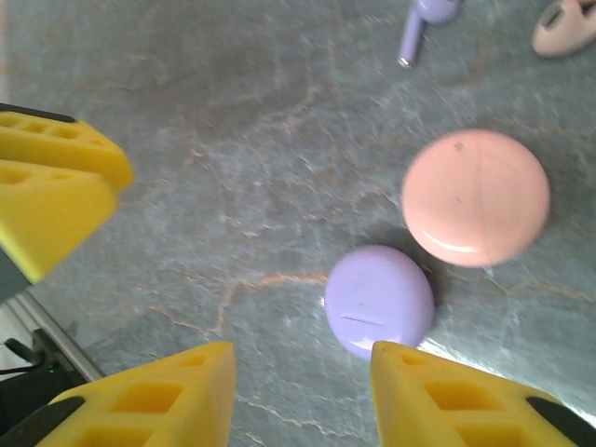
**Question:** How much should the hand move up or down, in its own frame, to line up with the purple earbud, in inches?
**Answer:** Should be 2.9 in up.

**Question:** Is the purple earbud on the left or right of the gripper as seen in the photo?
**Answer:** Right.

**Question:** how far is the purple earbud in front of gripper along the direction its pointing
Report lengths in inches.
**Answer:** Estimated 3.8 in.

